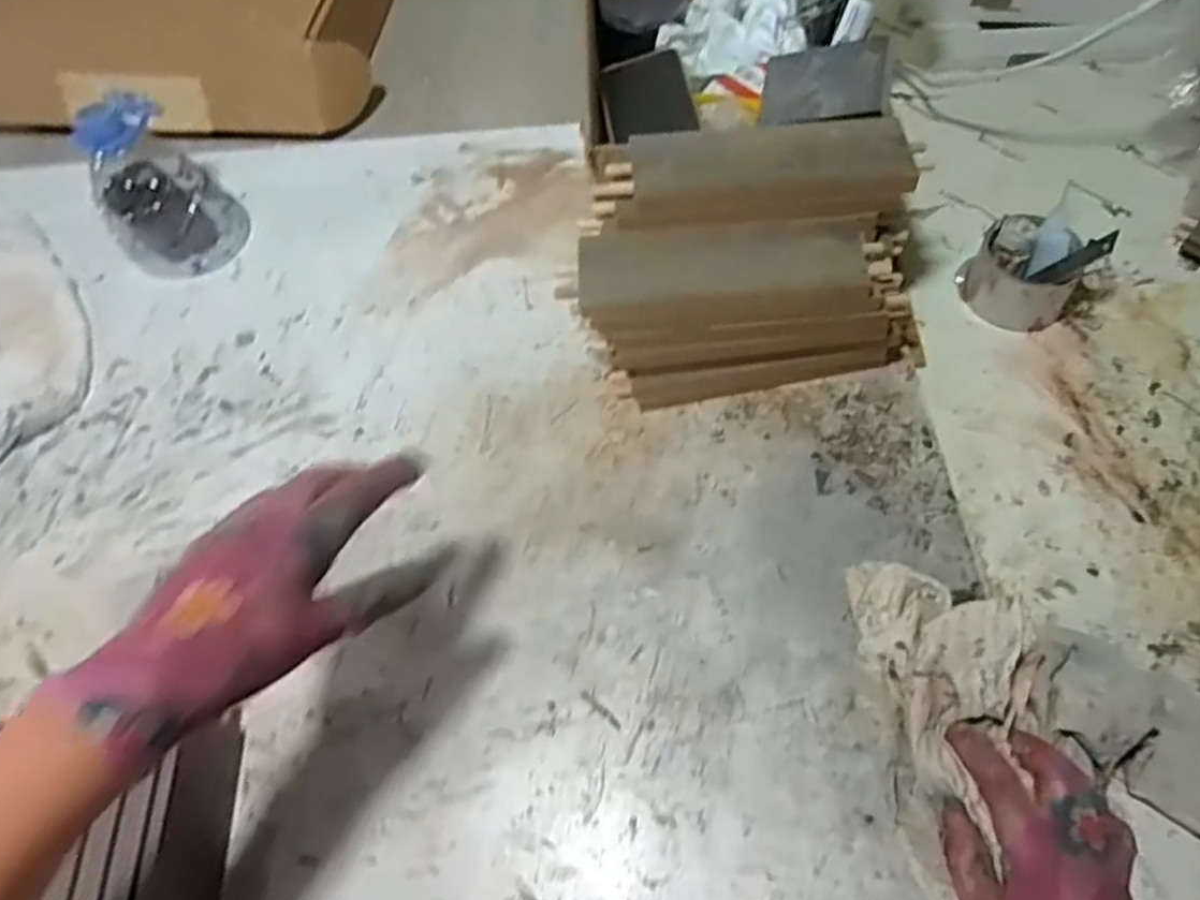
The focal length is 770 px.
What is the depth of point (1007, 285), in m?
0.622
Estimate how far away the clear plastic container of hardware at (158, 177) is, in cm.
63.9
